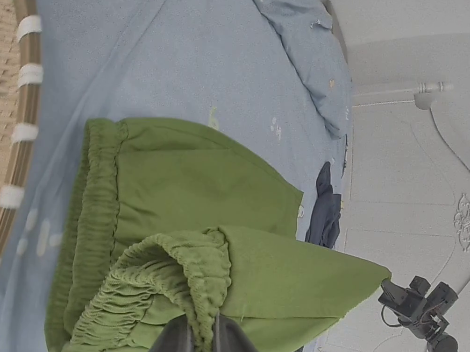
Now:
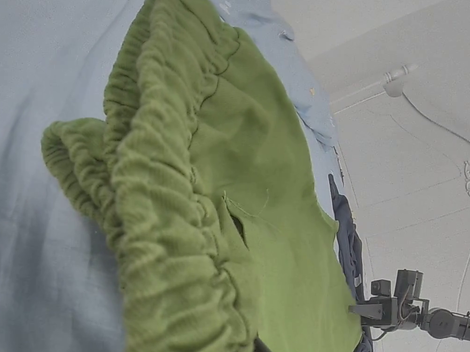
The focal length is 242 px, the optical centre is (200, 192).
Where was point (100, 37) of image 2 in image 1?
[136, 42]
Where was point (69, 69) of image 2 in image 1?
[113, 70]
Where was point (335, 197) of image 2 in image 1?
[322, 183]
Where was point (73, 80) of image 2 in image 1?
[115, 77]
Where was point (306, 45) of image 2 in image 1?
[353, 30]
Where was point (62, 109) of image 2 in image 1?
[106, 97]
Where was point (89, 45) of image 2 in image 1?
[128, 50]
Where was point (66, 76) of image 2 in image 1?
[110, 75]
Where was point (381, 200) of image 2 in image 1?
[372, 200]
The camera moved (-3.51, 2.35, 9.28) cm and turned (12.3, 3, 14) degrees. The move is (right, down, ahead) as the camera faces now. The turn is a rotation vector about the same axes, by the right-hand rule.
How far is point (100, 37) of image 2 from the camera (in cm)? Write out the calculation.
Match in image 1: (136, 42)
Lens distortion: too large to triangulate
Depth ≈ 13.6 cm
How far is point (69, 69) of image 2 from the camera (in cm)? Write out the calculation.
Match in image 1: (113, 70)
Lens distortion: too large to triangulate
Depth ≈ 11.2 cm
